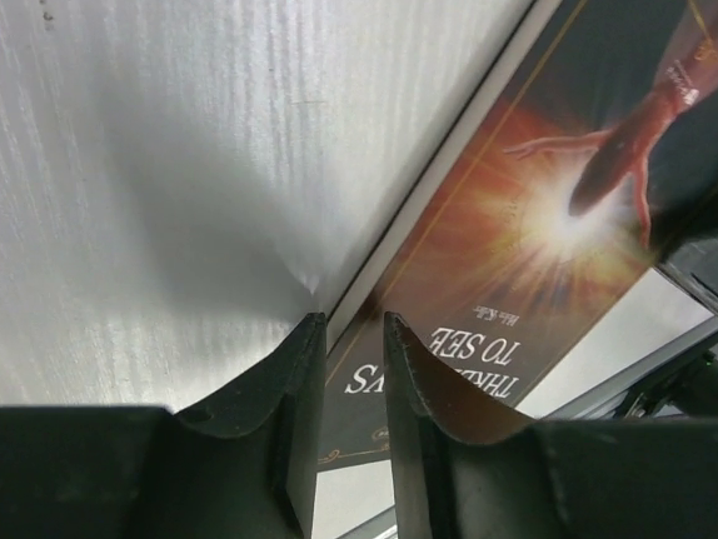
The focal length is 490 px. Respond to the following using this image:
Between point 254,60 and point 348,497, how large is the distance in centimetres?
22.4

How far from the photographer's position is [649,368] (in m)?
0.437

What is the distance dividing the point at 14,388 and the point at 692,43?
0.209 m

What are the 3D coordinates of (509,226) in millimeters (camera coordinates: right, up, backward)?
(49, 14, -160)

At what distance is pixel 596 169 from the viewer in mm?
163

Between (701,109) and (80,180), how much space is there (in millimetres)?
196

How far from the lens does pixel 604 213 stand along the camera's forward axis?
7.16 inches

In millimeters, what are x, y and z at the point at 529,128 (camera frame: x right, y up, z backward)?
(48, 40, -136)

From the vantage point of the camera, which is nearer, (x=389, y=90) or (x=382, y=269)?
(x=389, y=90)

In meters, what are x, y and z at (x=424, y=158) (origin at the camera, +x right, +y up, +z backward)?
(0.018, 0.031, -0.134)

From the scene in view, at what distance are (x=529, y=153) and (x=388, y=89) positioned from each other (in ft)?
0.168

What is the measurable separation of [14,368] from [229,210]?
0.059 metres

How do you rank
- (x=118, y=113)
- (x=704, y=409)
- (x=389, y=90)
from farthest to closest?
(x=704, y=409)
(x=389, y=90)
(x=118, y=113)

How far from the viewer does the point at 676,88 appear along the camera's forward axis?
6.20 inches

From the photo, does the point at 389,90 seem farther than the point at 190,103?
Yes

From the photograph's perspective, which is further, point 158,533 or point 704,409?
point 704,409

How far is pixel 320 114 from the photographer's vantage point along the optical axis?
4.34 inches

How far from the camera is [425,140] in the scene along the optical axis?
0.130 m

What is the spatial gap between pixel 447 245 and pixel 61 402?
113 millimetres

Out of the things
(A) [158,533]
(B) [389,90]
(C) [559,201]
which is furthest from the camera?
(C) [559,201]

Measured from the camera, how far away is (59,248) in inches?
3.79

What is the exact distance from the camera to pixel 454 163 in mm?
132

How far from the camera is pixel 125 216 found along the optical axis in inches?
3.94
